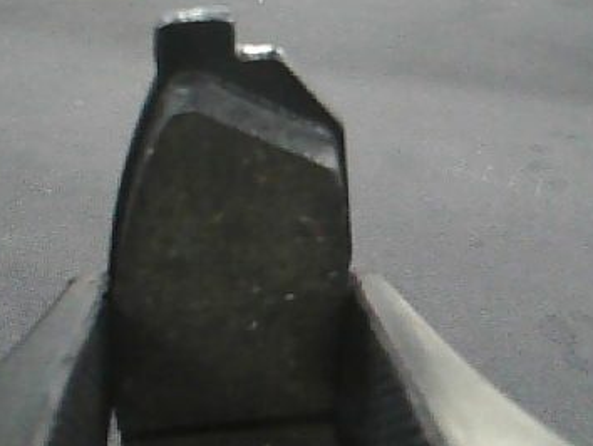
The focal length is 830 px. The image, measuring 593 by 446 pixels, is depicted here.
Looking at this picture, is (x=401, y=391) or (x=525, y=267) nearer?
(x=401, y=391)

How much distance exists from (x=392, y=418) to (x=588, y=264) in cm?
50.4

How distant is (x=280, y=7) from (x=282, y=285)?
814 millimetres

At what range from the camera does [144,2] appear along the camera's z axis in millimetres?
875

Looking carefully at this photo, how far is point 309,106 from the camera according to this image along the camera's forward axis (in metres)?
0.12

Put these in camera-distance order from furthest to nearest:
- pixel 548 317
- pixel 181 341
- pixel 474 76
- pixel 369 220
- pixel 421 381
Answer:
pixel 474 76 > pixel 369 220 > pixel 548 317 > pixel 181 341 > pixel 421 381

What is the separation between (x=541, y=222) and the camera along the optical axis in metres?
0.60

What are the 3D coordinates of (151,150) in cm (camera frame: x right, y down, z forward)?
(-2.0, -1.0, 11.0)

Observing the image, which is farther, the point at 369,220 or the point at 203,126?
the point at 369,220

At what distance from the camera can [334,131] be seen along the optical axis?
0.382 ft

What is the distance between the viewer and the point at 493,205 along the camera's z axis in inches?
24.26

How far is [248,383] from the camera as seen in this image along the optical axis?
12.1cm

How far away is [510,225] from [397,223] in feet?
0.26

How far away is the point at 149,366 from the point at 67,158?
52.4 centimetres

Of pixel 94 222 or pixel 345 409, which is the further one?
pixel 94 222

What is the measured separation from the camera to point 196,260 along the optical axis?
0.374 ft

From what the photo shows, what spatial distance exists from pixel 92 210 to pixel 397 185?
0.737 feet

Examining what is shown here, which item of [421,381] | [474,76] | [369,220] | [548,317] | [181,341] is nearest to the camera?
[421,381]

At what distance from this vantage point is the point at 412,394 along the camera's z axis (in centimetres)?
9.4

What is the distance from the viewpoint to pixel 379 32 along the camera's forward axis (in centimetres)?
85.9

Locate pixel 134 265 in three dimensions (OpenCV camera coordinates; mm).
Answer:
(-22, 6, 114)

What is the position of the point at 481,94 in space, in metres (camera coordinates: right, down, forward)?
(0.167, -0.117, 0.760)
